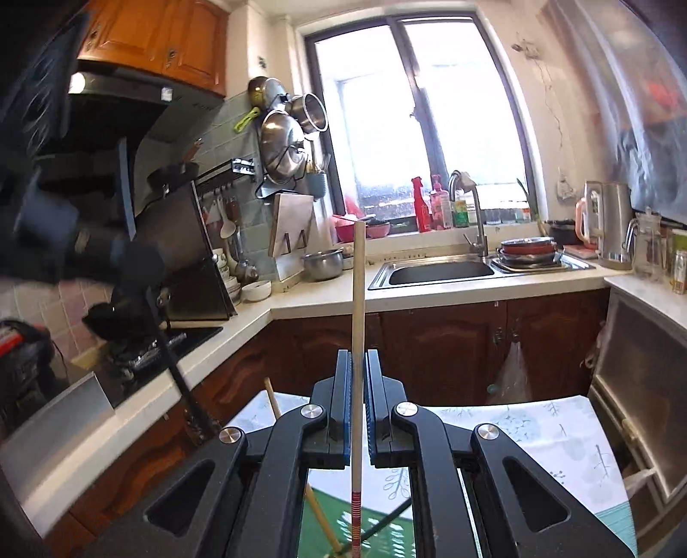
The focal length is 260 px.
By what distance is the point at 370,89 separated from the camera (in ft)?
5.396

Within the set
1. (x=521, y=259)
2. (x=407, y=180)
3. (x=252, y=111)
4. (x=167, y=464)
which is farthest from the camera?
(x=407, y=180)

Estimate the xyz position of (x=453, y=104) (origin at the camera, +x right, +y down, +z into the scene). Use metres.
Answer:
(0.747, -1.396, 1.484)

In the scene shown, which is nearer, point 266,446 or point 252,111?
point 266,446

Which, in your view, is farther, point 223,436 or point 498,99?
point 498,99

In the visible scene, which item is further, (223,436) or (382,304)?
(382,304)

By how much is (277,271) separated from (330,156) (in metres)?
0.993

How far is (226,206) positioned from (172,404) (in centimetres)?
114.4

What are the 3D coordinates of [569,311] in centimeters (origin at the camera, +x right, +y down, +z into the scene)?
(75.9, 6.4, 69.4)

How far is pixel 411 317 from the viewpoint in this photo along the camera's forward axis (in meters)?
0.858

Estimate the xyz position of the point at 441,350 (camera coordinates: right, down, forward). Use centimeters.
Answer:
(30.9, 19.9, 86.4)

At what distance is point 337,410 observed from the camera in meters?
0.084

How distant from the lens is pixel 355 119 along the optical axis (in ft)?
5.741

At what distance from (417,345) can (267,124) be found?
140.0cm

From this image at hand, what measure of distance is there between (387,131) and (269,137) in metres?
0.928

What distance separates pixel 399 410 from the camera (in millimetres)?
79

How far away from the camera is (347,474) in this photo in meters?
0.335

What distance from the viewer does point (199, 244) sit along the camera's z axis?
33.50 inches

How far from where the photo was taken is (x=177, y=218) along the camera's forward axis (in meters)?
0.854

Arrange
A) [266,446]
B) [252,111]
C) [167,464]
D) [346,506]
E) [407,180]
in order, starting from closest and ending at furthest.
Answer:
[266,446] → [346,506] → [167,464] → [252,111] → [407,180]

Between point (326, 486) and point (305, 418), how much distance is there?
0.345 m

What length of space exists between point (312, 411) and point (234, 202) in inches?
58.96

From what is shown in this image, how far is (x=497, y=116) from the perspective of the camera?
4.606ft
